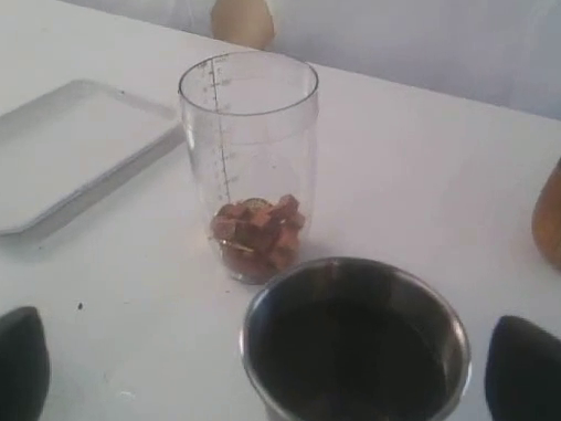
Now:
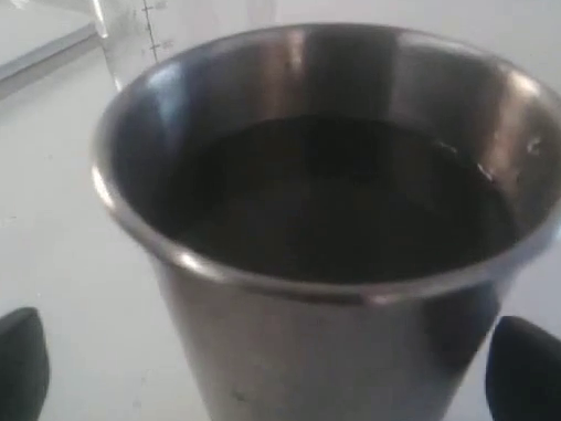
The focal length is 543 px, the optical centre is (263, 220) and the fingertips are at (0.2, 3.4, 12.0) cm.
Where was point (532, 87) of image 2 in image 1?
[459, 331]
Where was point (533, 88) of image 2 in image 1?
[460, 332]
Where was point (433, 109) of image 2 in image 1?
[413, 314]
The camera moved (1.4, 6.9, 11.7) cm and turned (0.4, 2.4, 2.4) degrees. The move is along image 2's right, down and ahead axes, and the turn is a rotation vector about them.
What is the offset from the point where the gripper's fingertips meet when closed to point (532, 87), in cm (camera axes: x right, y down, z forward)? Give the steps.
Same point in image 1: (459, 331)
Lens distortion: small
Without the rotation = (459, 331) rotated by (-0.4, -2.4, -2.4) degrees = (438, 326)
Disparity in y = 326 - 87 = 239 px
Pixels from centre = 326 - 220 = 106 px
Depth = (focal length * move down - pixels from centre * move ahead) / disparity = (543 * 6.9 - 106 * 11.7) / 239 = (3746.7 - 1240.2) / 239 = 2506.5 / 239 = 10.5 cm
Right of the camera = (x - centre x) * depth / focal length = (532 - 263) * 10.5 / 543 = 5.2 cm
Down from the camera = (y - centre y) * depth / focal length = (87 - 220) * 10.5 / 543 = -2.6 cm
From the fingertips = (right, down, depth) - fingertips = (5.2, -2.6, 10.5) - (0.2, 3.4, 12.0) = (5.0, -6.0, -1.5) cm
Between the fingers? no
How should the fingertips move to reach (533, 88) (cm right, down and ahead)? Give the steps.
Same point in image 1: (460, 332)
Lens distortion: small
Without the rotation = (460, 332) rotated by (-0.4, -2.4, -2.4) degrees = (439, 327)
Disparity in y = 327 - 88 = 239 px
Pixels from centre = 327 - 220 = 107 px
Depth = (focal length * move down - pixels from centre * move ahead) / disparity = (543 * 6.9 - 107 * 11.7) / 239 = (3746.7 - 1251.9) / 239 = 2494.8 / 239 = 10.4 cm
Right of the camera = (x - centre x) * depth / focal length = (533 - 263) * 10.4 / 543 = 5.2 cm
Down from the camera = (y - centre y) * depth / focal length = (88 - 220) * 10.4 / 543 = -2.5 cm
From the fingertips = (right, down, depth) - fingertips = (5.2, -2.5, 10.4) - (0.2, 3.4, 12.0) = (5.0, -5.9, -1.6) cm
Between the fingers? no
